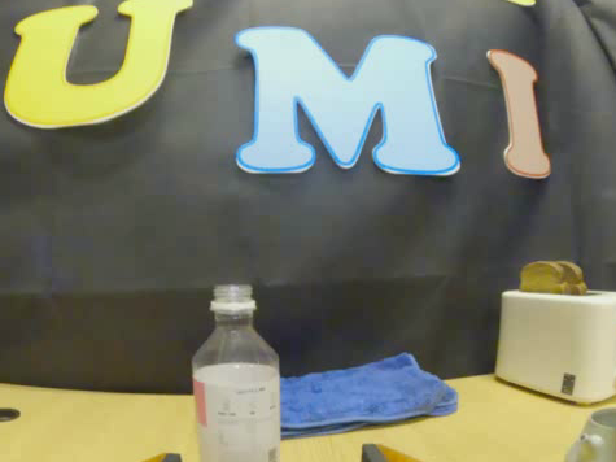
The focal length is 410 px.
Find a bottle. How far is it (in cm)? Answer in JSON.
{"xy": [234, 366], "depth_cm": 27.0}
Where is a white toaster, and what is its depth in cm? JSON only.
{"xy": [567, 334], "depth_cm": 46.5}
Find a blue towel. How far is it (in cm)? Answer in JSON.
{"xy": [383, 392], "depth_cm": 53.5}
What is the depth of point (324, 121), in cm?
61.9
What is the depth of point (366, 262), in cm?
63.7
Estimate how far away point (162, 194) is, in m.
0.612
